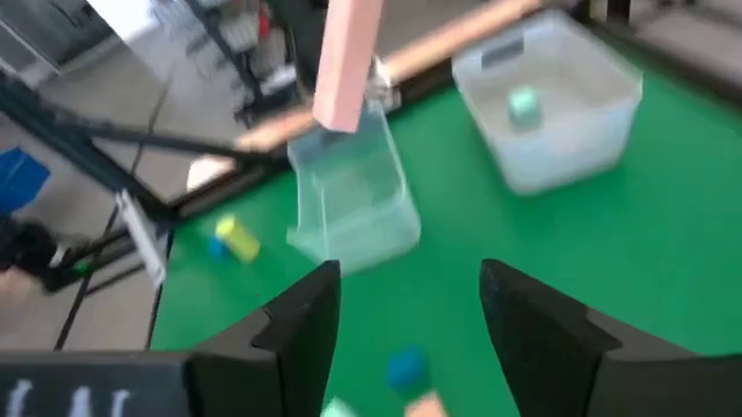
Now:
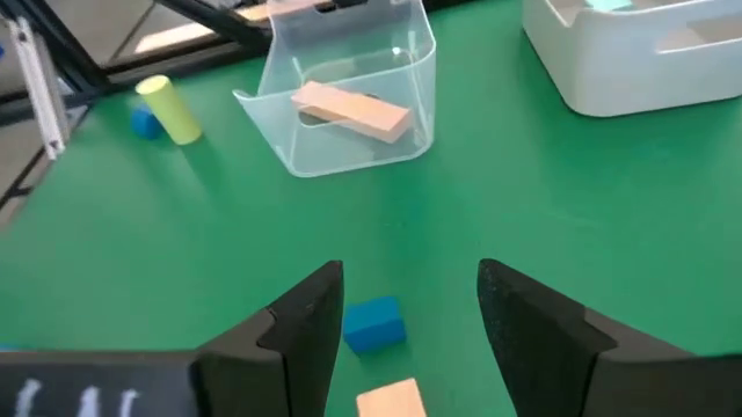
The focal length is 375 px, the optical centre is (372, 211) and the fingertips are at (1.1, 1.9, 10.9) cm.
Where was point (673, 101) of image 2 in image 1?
[578, 179]
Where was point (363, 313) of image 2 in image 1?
[395, 358]
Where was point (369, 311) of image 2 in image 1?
[400, 357]
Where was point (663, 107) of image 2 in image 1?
[574, 182]
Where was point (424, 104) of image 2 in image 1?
[410, 218]
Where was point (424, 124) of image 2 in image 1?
[413, 227]
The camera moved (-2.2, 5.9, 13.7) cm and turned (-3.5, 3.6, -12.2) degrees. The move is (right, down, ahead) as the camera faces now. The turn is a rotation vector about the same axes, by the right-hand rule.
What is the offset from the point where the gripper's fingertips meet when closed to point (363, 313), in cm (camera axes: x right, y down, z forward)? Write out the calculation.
Same point in image 1: (395, 358)
Lens distortion: small, but the point shifts too little to triangulate reliably
Estimated depth: about 19.5 cm
Right of the camera = (x - centre x) * depth / focal length = (363 - 372) * 19.5 / 375 = -0.5 cm
Down from the camera = (y - centre y) * depth / focal length = (313 - 211) * 19.5 / 375 = 5.3 cm
Offset = (right, down, depth) - fingertips = (-0.5, 5.3, 19.5) - (1.1, 1.9, 10.9) = (-1.6, 3.4, 8.6) cm
Would closing now pinch that exact spot? no
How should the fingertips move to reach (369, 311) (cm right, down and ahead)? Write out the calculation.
Same point in image 1: (400, 357)
Lens distortion: small, but the point shifts too little to triangulate reliably
Estimated depth: about 19.5 cm
Right of the camera = (x - centre x) * depth / focal length = (369 - 372) * 19.5 / 375 = -0.2 cm
Down from the camera = (y - centre y) * depth / focal length = (311 - 211) * 19.5 / 375 = 5.2 cm
Offset = (right, down, depth) - fingertips = (-0.2, 5.2, 19.5) - (1.1, 1.9, 10.9) = (-1.3, 3.3, 8.6) cm
Would closing now pinch that exact spot? no
